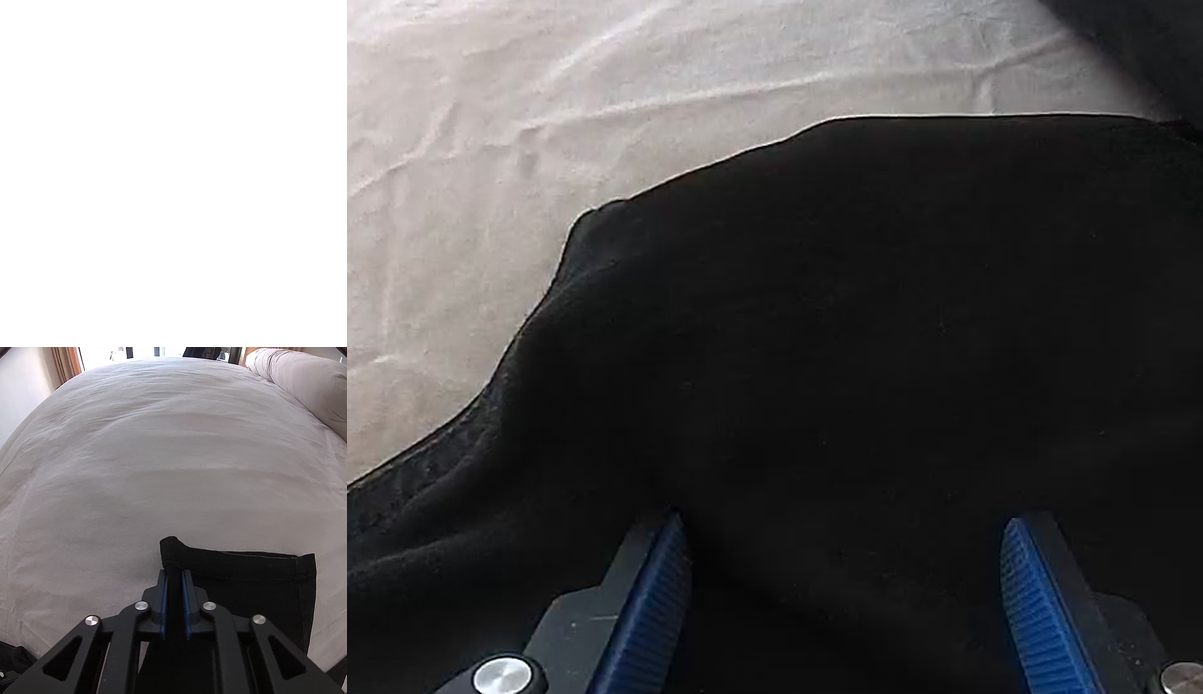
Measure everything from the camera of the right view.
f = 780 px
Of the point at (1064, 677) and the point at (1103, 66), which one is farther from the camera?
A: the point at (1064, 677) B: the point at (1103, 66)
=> B
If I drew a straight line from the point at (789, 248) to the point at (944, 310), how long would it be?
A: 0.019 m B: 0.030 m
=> B
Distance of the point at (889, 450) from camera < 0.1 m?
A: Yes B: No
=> B
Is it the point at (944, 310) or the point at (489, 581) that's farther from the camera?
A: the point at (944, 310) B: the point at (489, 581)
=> A
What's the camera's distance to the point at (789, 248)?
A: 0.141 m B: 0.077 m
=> A
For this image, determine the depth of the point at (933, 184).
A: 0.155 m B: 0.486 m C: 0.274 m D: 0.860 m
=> A
